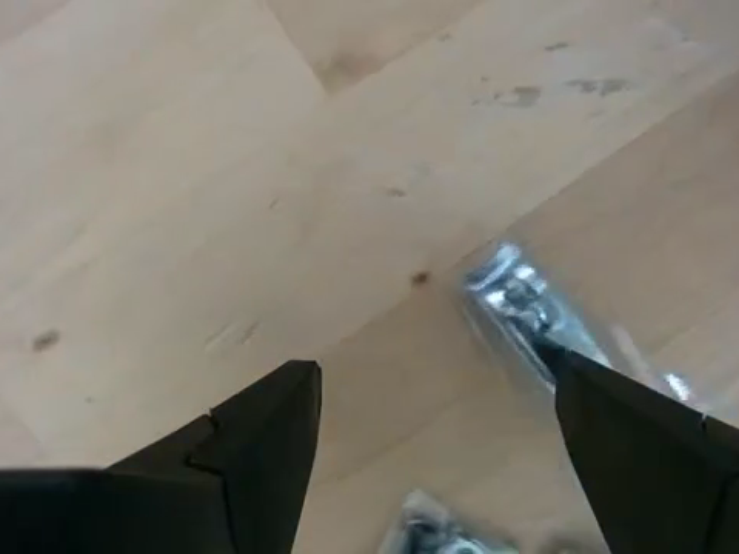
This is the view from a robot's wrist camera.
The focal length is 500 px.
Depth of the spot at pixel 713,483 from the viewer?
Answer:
The spot at pixel 713,483 sits about 5.9 cm away.
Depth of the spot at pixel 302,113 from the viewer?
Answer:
The spot at pixel 302,113 sits about 11.3 cm away.
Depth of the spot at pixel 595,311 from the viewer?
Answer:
The spot at pixel 595,311 sits about 12.0 cm away.
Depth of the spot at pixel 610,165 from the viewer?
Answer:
The spot at pixel 610,165 sits about 11.8 cm away.
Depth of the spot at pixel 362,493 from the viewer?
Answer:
The spot at pixel 362,493 sits about 12.0 cm away.
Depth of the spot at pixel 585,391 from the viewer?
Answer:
The spot at pixel 585,391 sits about 8.9 cm away.
